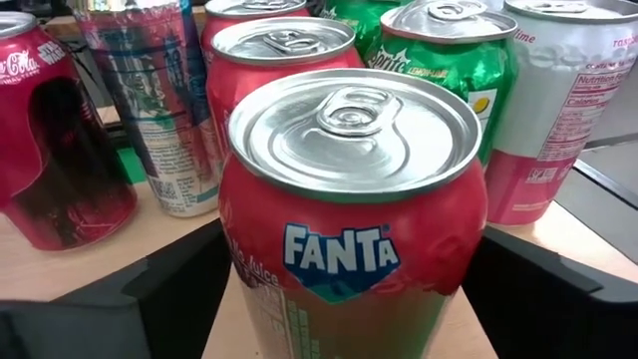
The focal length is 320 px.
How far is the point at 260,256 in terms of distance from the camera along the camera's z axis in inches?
2.66

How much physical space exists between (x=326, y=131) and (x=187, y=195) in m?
0.15

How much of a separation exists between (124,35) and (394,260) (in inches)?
5.97

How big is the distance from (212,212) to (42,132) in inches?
3.94

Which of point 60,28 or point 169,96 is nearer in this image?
point 169,96

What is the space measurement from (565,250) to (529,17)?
0.443 ft

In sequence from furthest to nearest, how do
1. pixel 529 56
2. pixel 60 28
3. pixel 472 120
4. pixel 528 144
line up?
pixel 60 28, pixel 528 144, pixel 529 56, pixel 472 120

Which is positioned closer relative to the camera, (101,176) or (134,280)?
(134,280)

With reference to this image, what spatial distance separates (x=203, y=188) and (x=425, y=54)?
151mm

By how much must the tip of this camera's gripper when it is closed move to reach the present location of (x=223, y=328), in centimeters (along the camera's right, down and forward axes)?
(-5.7, 5.7, 5.2)

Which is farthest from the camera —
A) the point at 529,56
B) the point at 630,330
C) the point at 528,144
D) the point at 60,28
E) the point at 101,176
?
the point at 60,28

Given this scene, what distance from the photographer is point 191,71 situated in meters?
0.17

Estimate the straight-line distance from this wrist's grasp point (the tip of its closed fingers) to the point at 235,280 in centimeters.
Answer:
10.0

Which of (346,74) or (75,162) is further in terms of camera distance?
(75,162)

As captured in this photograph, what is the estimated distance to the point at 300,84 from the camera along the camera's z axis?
8.7 cm

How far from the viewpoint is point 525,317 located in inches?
2.87

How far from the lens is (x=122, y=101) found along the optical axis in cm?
16.5

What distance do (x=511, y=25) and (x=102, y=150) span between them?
8.38 inches

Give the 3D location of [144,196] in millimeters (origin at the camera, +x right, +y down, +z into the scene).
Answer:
(-127, 15, 237)

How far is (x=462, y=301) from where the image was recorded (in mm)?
169

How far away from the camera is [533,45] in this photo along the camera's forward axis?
5.37 inches

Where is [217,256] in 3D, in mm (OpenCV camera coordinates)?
(-28, 23, 91)

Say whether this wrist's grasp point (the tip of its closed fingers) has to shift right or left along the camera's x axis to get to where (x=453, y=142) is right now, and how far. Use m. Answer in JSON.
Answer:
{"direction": "right", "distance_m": 0.019}

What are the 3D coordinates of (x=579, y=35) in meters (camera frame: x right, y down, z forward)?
(0.106, -0.057, 0.129)

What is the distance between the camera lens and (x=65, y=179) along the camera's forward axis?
16.8 centimetres

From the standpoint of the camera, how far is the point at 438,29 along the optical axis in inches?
4.65

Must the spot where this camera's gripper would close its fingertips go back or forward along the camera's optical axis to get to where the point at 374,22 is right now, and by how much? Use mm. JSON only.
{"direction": "forward", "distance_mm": 55}
